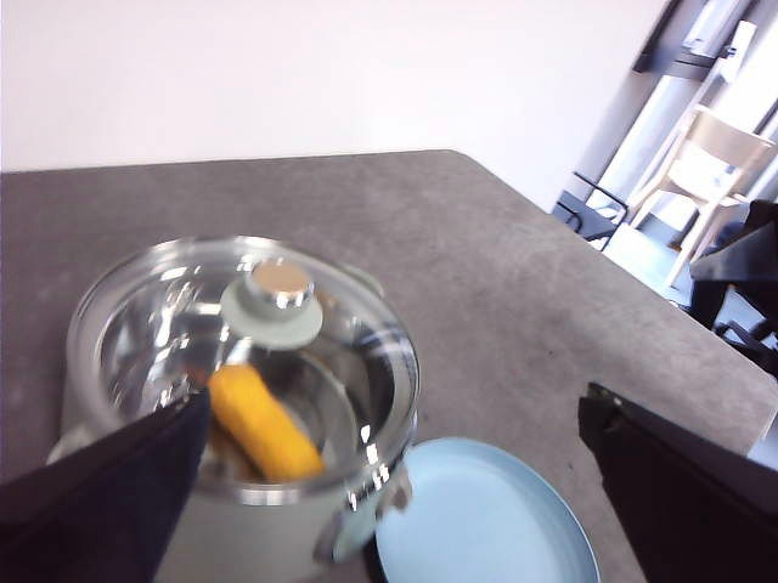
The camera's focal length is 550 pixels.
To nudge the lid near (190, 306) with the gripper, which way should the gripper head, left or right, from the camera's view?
Left
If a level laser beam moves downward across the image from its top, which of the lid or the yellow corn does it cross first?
The lid
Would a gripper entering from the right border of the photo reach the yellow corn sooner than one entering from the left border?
No
